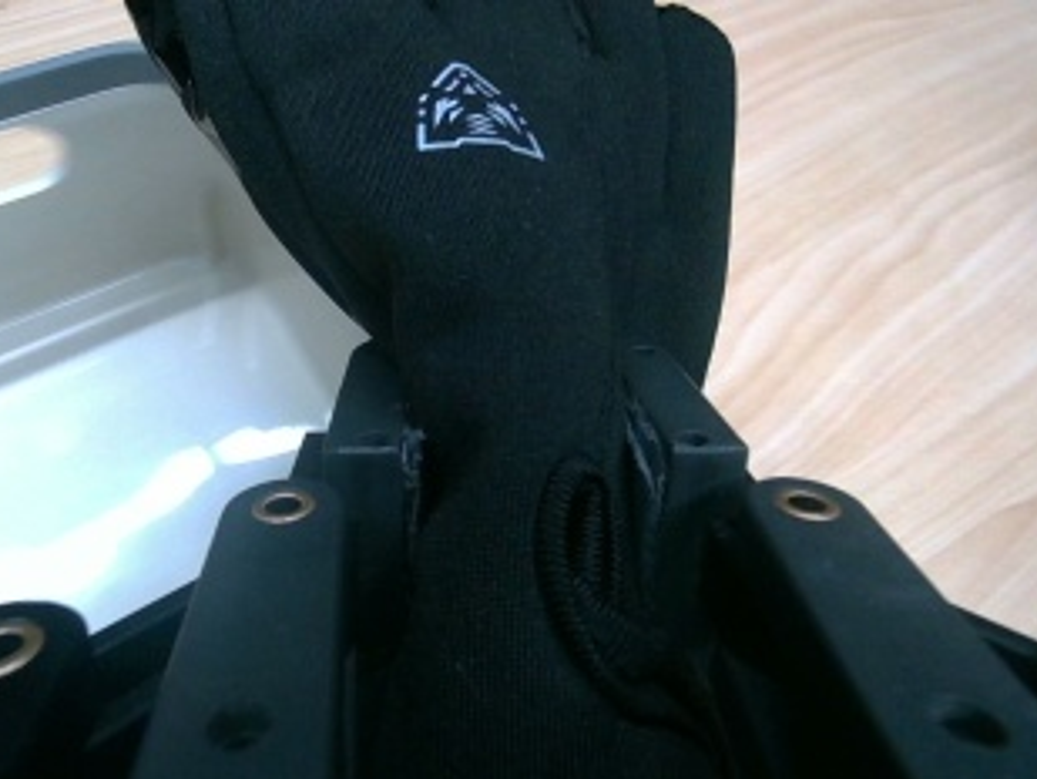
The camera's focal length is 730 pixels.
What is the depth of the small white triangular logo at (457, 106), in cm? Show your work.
Actual size ≈ 1.4 cm
Endpoints: (417, 103), (521, 112)
Apparent size = √((521 - 417)² + (112 - 103)²) = 104 px
Depth = focal length · actual size / apparent size = 730 · 1.4 / 104 = 9.8 cm
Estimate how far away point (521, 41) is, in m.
0.109
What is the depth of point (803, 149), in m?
0.365
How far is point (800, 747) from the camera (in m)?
0.061
